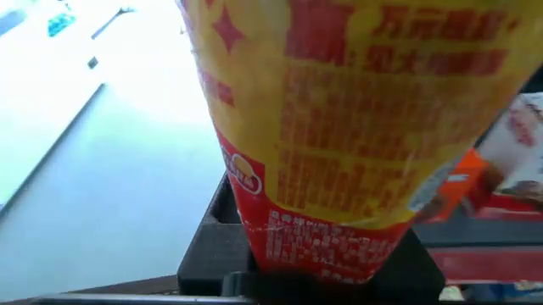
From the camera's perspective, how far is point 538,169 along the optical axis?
0.848 ft

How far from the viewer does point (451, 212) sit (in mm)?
303

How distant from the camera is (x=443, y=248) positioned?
0.950ft

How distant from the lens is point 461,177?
26.9 centimetres

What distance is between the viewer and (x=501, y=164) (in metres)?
0.276

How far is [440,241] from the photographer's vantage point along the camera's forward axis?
0.293 m

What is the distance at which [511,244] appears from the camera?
11.33 inches

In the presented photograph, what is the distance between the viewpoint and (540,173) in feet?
0.846

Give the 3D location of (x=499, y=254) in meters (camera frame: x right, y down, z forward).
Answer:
(0.238, 0.103, 0.286)

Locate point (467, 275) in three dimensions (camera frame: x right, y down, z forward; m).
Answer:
(0.209, 0.128, 0.292)

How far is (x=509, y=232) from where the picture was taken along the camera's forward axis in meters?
0.295
